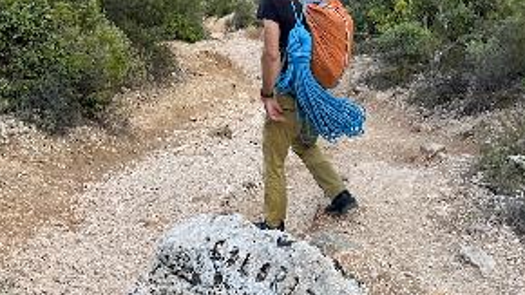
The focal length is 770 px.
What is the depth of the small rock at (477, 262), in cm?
642.2
